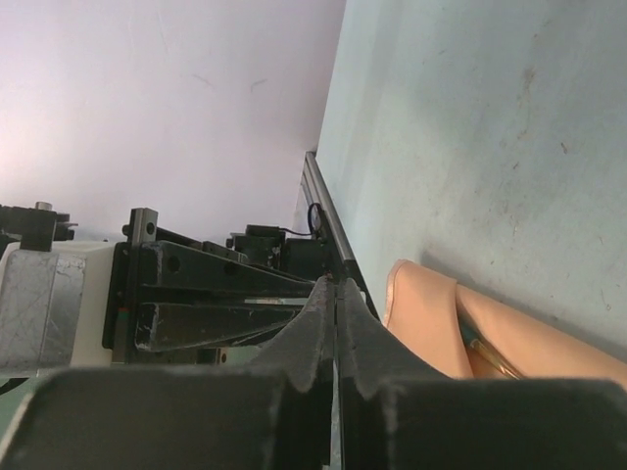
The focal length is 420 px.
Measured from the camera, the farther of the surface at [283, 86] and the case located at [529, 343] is the surface at [283, 86].
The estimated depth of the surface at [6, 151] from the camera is 789 mm.
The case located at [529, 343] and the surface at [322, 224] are 464 mm apart.
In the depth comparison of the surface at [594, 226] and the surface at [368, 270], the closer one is the surface at [594, 226].
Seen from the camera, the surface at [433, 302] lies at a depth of 294 mm.
